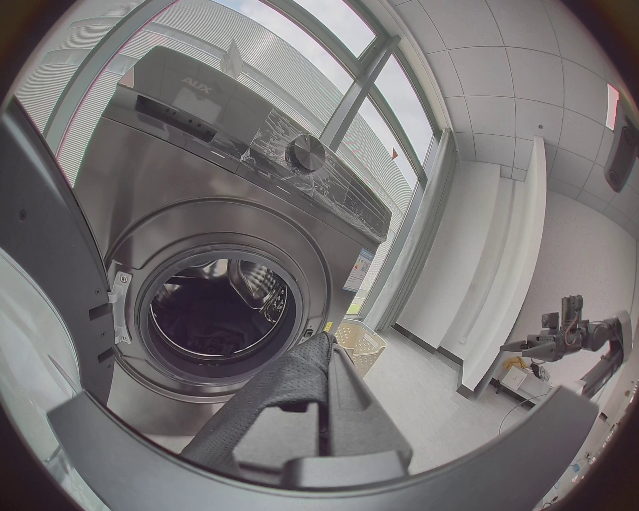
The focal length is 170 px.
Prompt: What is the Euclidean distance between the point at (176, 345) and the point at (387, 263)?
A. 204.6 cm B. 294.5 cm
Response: A

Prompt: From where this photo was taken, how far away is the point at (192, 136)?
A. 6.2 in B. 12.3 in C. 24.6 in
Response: A

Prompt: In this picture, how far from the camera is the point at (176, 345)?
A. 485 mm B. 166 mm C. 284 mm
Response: C

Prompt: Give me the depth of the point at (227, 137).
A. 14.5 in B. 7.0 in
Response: B

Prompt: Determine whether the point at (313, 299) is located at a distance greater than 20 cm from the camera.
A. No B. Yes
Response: B

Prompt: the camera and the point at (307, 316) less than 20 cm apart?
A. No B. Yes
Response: A

